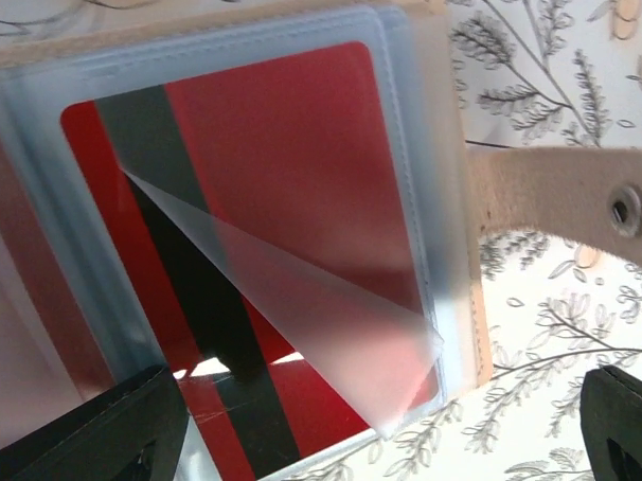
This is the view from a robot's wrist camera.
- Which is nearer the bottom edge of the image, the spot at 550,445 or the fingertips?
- the spot at 550,445
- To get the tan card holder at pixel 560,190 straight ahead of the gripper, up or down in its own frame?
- up
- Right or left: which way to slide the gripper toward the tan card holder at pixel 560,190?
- right
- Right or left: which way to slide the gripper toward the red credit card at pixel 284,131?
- left
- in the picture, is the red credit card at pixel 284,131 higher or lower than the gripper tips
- higher
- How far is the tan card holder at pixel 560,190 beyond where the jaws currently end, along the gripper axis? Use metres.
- about 0.022 metres
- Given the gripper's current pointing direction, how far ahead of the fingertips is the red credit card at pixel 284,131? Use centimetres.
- about 1.2 centimetres
